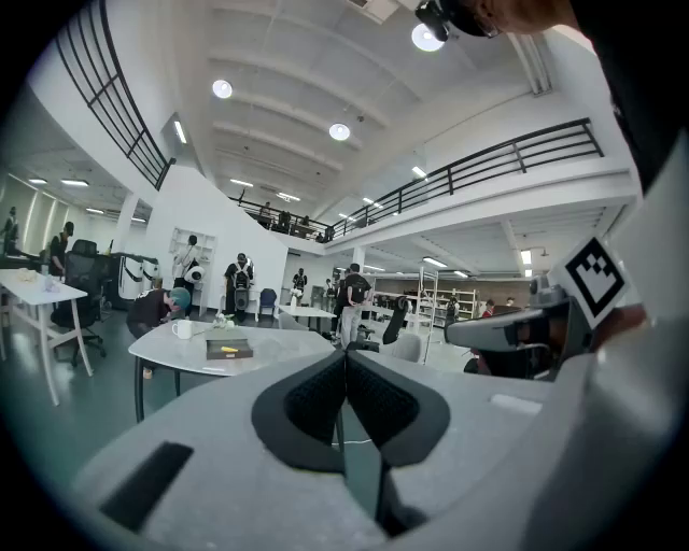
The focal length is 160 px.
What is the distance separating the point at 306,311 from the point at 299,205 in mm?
8563

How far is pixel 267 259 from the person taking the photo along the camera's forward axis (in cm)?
429.8

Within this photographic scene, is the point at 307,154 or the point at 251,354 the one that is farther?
the point at 307,154

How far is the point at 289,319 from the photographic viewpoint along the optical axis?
1.752m

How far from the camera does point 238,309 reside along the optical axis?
10.622 ft

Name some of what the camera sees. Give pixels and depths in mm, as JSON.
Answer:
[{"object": "box", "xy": [228, 348], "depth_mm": 730}]

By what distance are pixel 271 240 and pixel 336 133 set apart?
3.402m

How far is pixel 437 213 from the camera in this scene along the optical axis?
2.711 metres

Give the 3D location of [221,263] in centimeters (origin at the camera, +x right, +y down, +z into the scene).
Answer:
(-316.8, -22.4, 356.3)

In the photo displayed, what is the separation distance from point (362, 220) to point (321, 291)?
3.795 m

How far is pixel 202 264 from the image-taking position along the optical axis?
3.241 meters

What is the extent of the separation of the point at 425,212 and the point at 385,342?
2502 millimetres

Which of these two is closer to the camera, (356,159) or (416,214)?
(416,214)

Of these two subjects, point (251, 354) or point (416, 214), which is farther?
point (416, 214)

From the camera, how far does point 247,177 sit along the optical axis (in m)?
6.938

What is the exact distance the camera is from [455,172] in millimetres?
2514

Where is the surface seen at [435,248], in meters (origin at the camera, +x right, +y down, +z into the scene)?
(2.584, -0.686, 4.292)

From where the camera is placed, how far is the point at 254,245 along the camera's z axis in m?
4.093
